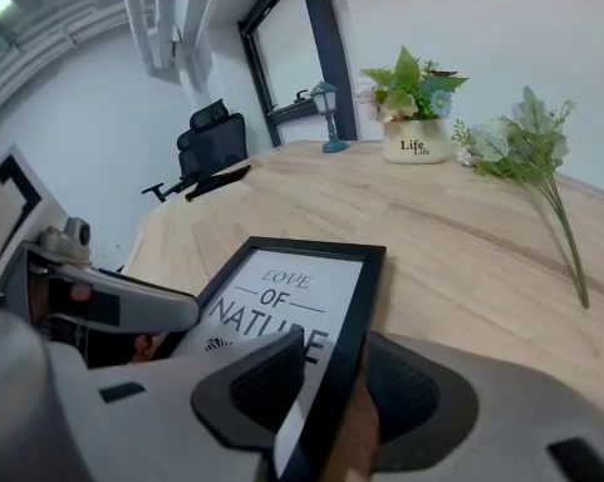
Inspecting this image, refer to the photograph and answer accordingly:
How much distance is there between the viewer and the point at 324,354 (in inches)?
3.99

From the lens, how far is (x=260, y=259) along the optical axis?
0.628ft

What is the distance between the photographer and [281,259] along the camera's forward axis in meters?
0.181

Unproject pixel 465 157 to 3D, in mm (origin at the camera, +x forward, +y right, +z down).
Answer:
(219, 257, -137)

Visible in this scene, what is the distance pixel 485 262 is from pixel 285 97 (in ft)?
5.308

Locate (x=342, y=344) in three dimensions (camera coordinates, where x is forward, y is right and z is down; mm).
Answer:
(99, 22, 60)

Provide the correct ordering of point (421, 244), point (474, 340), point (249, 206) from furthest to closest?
point (249, 206)
point (421, 244)
point (474, 340)

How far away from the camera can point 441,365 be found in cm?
5.4

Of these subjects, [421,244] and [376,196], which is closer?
[421,244]

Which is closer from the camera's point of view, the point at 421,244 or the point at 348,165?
the point at 421,244

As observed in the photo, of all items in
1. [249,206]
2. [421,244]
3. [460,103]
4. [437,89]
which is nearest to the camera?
[421,244]

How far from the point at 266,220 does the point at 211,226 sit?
0.389 feet

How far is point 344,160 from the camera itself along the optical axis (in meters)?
0.401

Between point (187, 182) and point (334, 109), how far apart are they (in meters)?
1.334

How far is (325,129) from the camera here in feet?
3.516

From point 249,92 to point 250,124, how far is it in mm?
276

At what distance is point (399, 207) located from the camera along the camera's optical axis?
0.650 ft

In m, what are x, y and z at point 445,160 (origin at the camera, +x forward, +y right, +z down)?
(0.265, 0.254, -0.149)

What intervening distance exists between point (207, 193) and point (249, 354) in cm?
55.6

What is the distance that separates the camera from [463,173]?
0.703ft

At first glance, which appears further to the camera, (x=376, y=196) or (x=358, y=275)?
(x=376, y=196)

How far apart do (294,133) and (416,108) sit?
1.366 meters

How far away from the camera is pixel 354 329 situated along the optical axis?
10.3 centimetres
